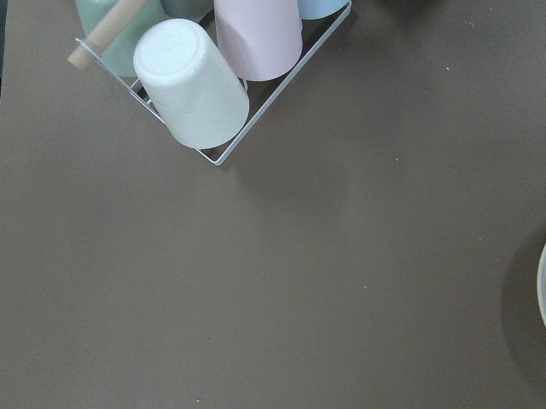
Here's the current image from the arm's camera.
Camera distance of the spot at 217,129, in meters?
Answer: 0.33 meters from the camera.
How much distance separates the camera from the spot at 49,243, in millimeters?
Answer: 442 millimeters from the camera.
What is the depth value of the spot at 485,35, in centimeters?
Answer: Its depth is about 42 centimeters.
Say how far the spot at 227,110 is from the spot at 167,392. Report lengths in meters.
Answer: About 0.29 meters, straight-line.
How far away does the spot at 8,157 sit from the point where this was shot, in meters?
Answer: Maybe 0.46 meters.
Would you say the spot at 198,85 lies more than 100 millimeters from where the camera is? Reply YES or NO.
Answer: YES
